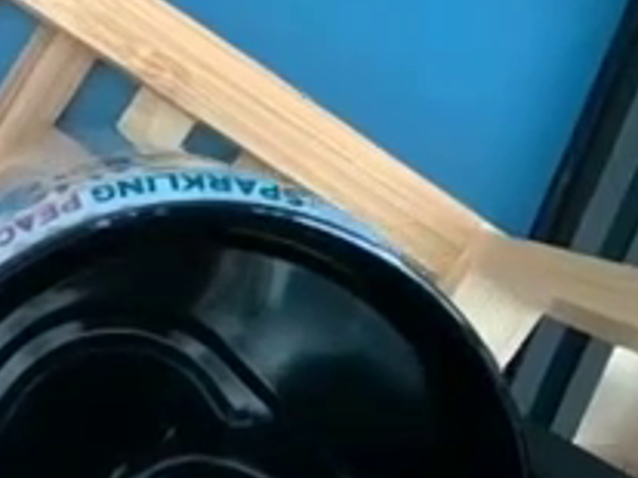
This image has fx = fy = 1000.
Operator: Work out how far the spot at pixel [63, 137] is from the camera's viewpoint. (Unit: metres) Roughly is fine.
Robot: 0.21 metres
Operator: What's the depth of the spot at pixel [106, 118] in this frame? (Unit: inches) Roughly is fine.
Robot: 9 inches
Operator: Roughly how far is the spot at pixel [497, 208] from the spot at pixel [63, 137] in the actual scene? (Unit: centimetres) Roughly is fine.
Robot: 10 centimetres
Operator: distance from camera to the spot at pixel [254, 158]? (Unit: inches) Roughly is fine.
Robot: 9 inches
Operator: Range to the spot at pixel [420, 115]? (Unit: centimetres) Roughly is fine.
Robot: 23 centimetres
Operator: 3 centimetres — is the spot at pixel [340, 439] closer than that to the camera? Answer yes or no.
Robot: no
